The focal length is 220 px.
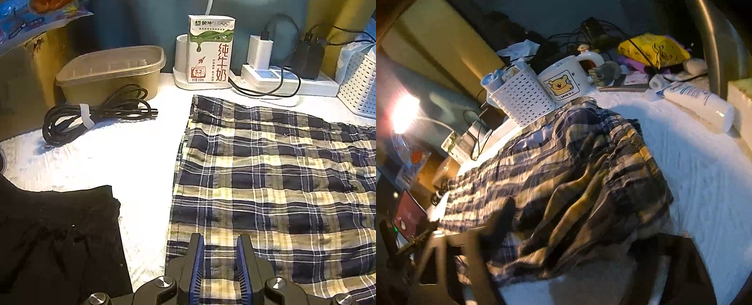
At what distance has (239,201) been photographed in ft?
0.57

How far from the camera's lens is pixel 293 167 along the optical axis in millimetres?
196

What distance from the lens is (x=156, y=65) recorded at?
0.28 metres

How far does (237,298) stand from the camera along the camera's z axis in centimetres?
11.8

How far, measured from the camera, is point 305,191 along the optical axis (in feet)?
0.58

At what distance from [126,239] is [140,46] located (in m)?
0.31

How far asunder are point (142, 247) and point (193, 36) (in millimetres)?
275

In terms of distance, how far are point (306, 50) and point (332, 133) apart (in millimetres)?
172

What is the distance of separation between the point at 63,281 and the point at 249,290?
13.3 centimetres

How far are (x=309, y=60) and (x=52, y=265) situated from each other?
1.431 feet

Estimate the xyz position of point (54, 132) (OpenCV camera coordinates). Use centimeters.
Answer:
(-17.1, -3.1, 24.0)

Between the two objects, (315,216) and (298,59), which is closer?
(315,216)

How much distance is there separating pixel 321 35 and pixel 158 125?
33.1cm

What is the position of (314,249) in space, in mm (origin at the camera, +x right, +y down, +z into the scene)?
(97, 74, 136)

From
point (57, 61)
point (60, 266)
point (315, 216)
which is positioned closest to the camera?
point (60, 266)

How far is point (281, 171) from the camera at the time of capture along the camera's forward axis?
0.641 ft

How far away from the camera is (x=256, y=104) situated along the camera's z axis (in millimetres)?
310

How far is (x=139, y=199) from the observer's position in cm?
19.1

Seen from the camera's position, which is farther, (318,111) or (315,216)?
(318,111)

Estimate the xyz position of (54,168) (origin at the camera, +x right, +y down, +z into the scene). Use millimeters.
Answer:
(-158, 13, 221)

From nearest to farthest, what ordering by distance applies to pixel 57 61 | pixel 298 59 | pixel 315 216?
pixel 315 216, pixel 57 61, pixel 298 59

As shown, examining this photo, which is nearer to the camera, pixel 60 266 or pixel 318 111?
pixel 60 266

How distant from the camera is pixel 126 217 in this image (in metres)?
0.18
